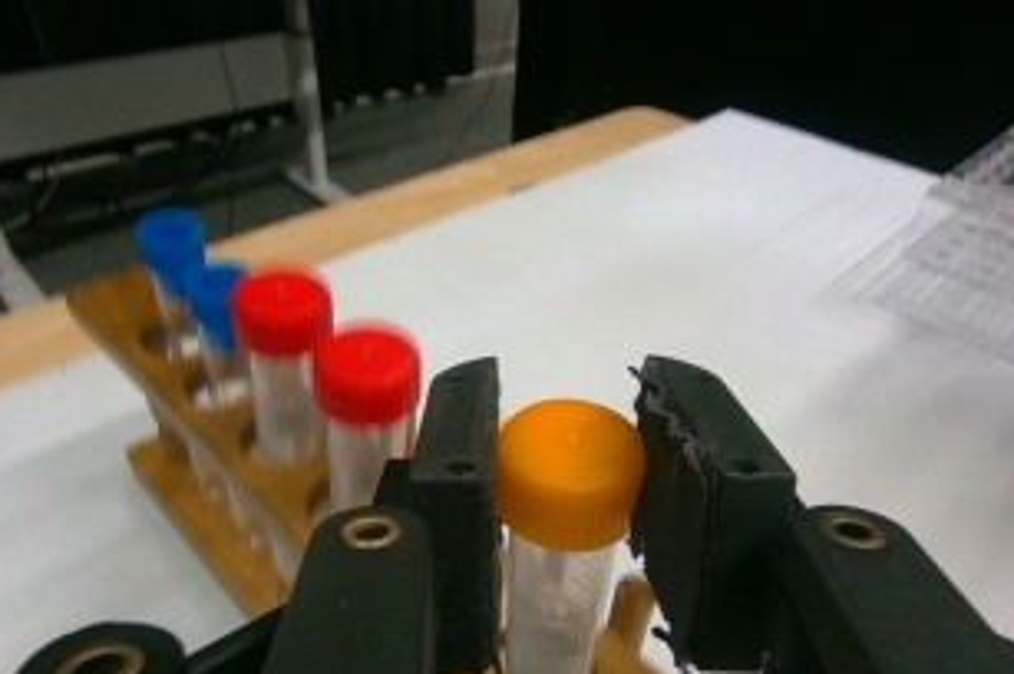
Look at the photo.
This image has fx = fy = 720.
(1) In a horizontally flipped copy of this photo, which side would the orange cap at (x=566, y=441) be on compared with the blue cap at (x=170, y=226), right or left? Format: JSON
Solution: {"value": "left"}
(2) If the image centre were the origin and the x-axis pointed right, would the blue cap at (x=170, y=226)'s x value be negative or positive? Format: JSON
Solution: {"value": "negative"}
(3) Discarding the one that sits lower in the picture, which of the orange cap at (x=566, y=441) or the blue cap at (x=170, y=226) is kept? Format: JSON
Solution: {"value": "the blue cap"}
